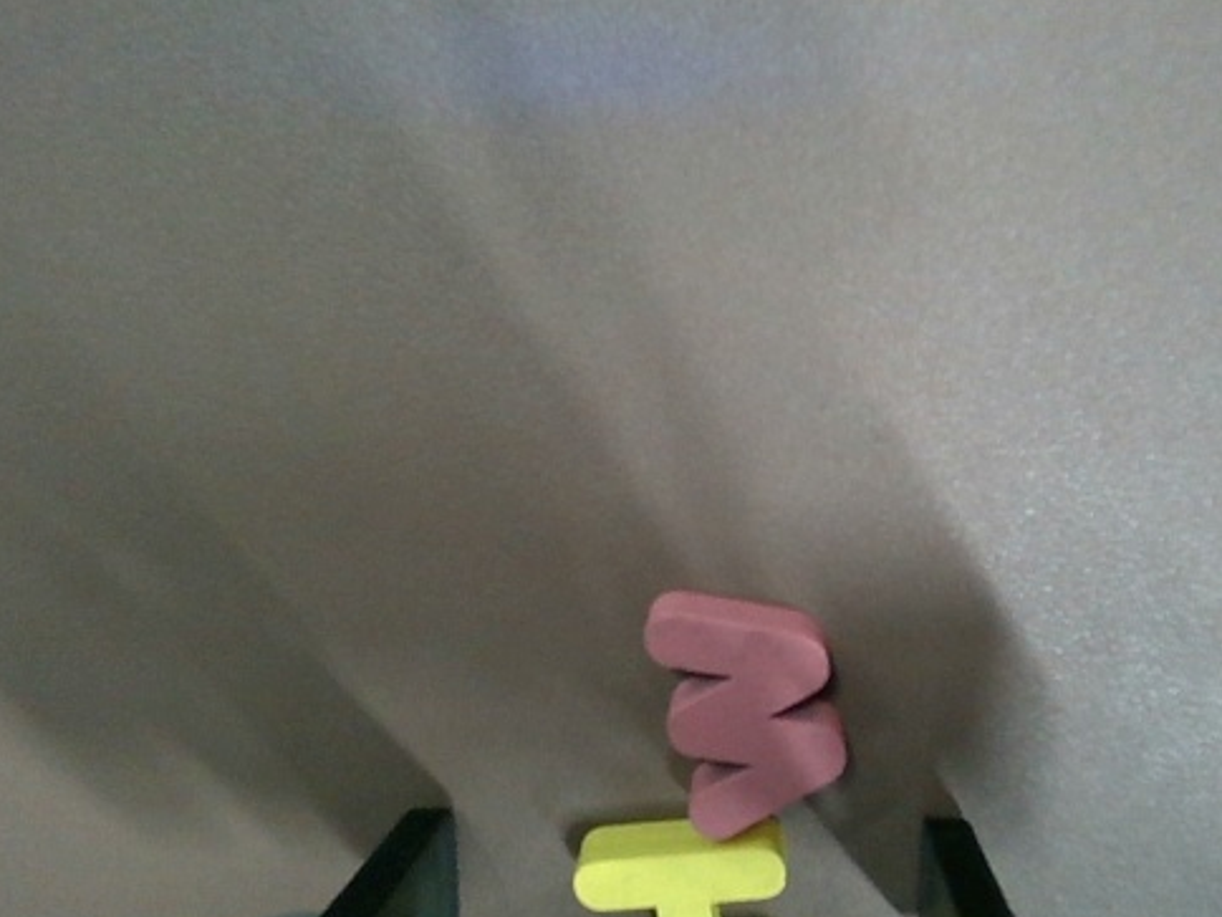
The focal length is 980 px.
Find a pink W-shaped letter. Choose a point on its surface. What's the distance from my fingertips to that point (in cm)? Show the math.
Where the fingertips would meet: pixel (688, 880), depth ≈ 16.4 cm
Pink W-shaped letter: pixel (748, 713), depth ≈ 13.2 cm
Forward = object depth − fingertip depth = 13.2 − 16.4 = -3.2 cm
Right of the fingertips ≈ 1.0 cm
Down from the fingertips ≈ -3.5 cm
Distance = √(forward² + right² + down²) = √((-3.2)² + 1.0² + (-3.5)²) = 4.8 cm
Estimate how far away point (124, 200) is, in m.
0.122
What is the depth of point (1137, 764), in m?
0.140
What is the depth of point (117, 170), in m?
0.121
